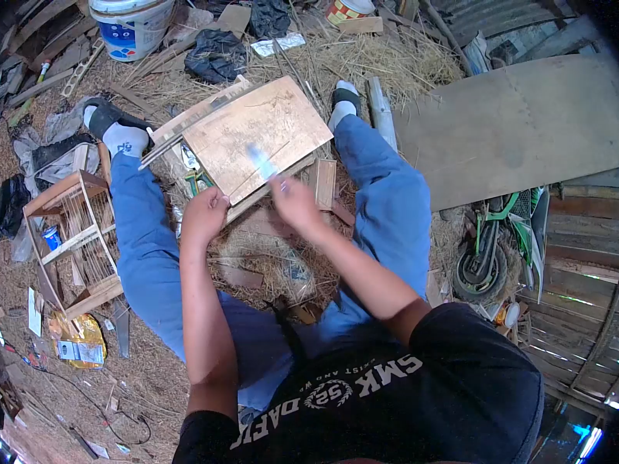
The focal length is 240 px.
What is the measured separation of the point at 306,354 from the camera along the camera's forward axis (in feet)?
1.33

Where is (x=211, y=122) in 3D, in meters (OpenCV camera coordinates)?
(-0.198, -0.227, 0.420)

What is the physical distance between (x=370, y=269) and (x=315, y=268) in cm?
43.0

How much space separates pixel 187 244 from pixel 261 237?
1.249 ft

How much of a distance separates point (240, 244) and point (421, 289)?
0.52m

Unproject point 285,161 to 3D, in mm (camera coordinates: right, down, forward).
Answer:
(-50, -152, 490)

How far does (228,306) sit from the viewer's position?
45.4cm

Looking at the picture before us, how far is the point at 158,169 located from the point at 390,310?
0.74 metres

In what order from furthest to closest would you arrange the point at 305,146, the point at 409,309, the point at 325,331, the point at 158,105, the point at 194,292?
the point at 158,105, the point at 305,146, the point at 325,331, the point at 409,309, the point at 194,292

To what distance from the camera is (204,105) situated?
45.4cm

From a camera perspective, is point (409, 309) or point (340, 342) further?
point (340, 342)

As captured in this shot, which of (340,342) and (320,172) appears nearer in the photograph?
(340,342)

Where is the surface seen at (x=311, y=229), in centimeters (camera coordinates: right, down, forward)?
(0.3, -0.5, 43.3)

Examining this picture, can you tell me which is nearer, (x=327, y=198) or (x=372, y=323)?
(x=372, y=323)

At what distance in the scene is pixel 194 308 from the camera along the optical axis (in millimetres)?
326

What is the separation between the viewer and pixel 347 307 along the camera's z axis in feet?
1.62

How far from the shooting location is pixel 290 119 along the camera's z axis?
1.609 feet

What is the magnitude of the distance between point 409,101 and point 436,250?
750 millimetres

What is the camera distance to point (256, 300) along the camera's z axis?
750mm

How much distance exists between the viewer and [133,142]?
0.50m

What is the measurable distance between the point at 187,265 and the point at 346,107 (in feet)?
2.35

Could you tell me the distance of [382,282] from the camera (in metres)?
0.40

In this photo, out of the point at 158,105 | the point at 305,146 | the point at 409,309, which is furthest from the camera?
the point at 158,105
